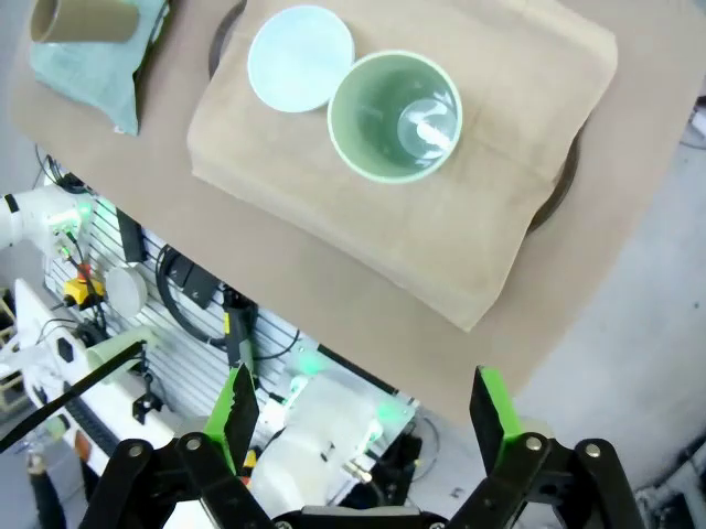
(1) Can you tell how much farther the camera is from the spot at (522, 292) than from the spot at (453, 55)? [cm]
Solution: Approx. 6.0 cm
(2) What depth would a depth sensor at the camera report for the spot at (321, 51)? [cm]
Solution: Approx. 34.8 cm
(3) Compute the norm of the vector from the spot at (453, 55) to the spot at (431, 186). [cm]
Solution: Approx. 13.8 cm
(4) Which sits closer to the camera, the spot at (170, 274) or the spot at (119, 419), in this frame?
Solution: The spot at (170, 274)
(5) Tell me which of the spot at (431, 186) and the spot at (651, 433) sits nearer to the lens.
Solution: The spot at (431, 186)
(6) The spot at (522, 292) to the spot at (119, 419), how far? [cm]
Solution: Approx. 99.6 cm
